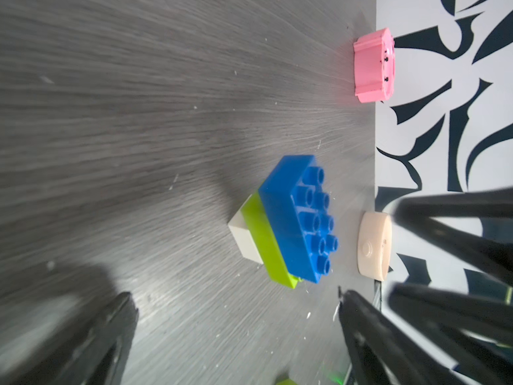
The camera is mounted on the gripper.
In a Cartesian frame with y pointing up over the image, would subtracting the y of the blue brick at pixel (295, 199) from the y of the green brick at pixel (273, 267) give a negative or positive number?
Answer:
negative
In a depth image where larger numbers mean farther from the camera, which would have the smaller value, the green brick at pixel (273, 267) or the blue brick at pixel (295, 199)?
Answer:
the blue brick
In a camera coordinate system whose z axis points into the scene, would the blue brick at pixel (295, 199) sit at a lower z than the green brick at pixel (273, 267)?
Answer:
yes
